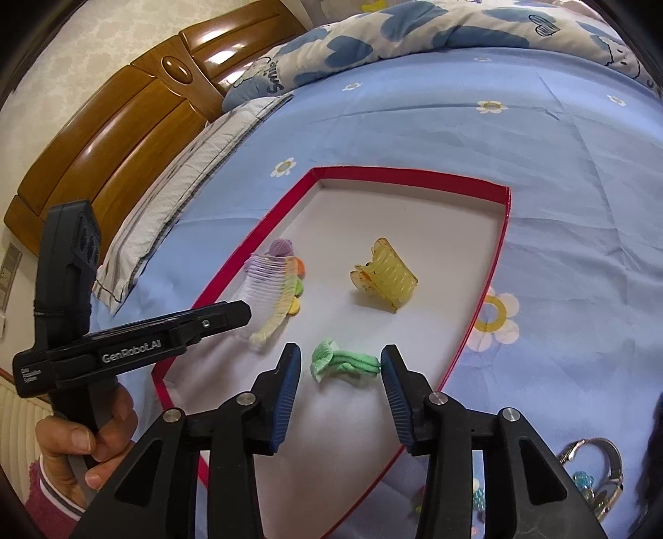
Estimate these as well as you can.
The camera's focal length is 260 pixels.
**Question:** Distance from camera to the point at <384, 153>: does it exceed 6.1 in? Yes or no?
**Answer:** yes

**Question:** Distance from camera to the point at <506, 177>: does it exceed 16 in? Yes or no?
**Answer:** no

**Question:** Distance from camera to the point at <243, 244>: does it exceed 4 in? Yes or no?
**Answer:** yes

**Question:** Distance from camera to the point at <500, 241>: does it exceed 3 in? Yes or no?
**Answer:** yes

